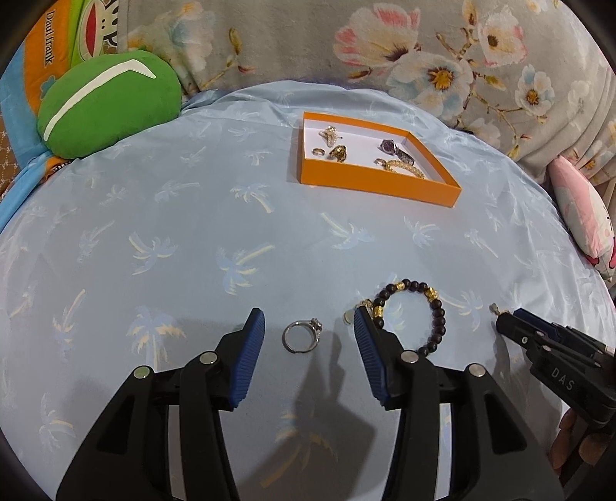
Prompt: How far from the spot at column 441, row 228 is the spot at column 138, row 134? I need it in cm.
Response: around 50.6 cm

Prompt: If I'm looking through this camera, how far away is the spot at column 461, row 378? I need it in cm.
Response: around 6.5 cm

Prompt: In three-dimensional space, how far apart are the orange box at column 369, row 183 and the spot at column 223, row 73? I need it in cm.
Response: around 46.7 cm

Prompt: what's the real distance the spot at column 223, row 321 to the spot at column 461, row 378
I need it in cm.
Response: around 12.9 cm

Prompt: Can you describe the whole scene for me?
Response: A bed or similar surface is covered with a pale blue-grey sheet printed with palm trees, with a floral fabric behind it and cushions at the sides. Several pieces of jewellery lie on the sheet and in a shallow orange-rimmed container. Black gripper fingers with blue tips reach in from the bottom, and another gripper is visible at the right.

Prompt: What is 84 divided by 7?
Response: 84 divided by 7 is 12.

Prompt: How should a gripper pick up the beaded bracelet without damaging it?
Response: Pinch it gently by a few beads and lift slowly so that the string isn't stretched.

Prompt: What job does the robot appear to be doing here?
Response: It seems to be sorting small pieces of jewellery from the bed into a tray.

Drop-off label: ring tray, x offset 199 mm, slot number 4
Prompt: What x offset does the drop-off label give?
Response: 199 mm

